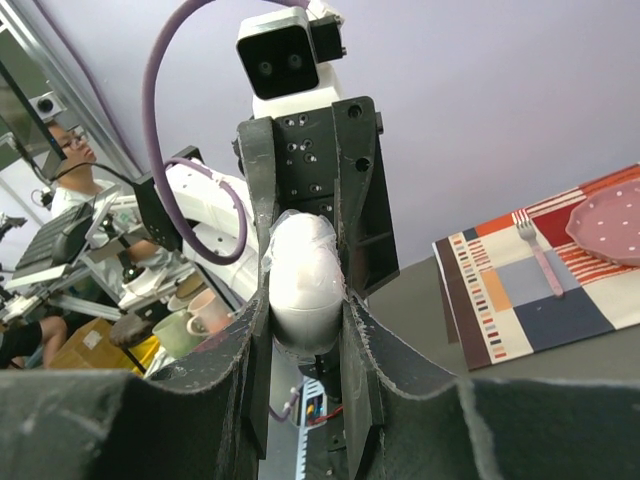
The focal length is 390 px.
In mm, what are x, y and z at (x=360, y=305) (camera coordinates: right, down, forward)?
(13, 20, 125)

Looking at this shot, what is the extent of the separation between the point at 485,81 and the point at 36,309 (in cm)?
304.6

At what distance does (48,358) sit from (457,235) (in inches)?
108.28

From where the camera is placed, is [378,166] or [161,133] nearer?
[378,166]

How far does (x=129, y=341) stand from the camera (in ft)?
5.30

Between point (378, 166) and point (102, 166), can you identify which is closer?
point (378, 166)

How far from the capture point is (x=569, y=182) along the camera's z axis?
0.73 m

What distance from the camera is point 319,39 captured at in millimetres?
224

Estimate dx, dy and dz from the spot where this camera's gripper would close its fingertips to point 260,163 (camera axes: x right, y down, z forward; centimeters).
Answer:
(-2.9, -6.4, 6.5)

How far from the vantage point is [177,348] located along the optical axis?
2.896 feet

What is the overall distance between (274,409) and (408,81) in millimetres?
590

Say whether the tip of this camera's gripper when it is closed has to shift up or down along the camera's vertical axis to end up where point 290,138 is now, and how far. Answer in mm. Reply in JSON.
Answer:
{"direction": "up", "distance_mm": 81}

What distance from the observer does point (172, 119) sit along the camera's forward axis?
716 mm

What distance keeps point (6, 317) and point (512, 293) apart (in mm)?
2769

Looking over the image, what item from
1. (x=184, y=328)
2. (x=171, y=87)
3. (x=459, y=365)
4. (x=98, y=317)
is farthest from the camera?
(x=98, y=317)

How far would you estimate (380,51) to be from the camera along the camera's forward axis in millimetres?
650

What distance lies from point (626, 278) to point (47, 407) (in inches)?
24.78

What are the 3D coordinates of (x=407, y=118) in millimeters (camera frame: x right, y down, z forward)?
(156, -222, 697)

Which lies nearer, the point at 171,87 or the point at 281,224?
the point at 281,224

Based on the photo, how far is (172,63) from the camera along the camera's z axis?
26.40 inches

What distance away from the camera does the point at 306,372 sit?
1.743ft

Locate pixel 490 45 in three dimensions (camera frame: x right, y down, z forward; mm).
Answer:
(281, -326, 639)

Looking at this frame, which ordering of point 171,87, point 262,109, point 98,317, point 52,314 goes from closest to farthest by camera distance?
point 262,109 < point 171,87 < point 98,317 < point 52,314

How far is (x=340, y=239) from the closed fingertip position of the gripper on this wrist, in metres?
0.03

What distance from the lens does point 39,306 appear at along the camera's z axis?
8.575 ft

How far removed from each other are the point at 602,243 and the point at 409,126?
13.95 inches

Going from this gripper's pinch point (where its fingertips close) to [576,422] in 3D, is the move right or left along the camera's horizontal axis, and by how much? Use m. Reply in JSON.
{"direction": "right", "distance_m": 0.025}
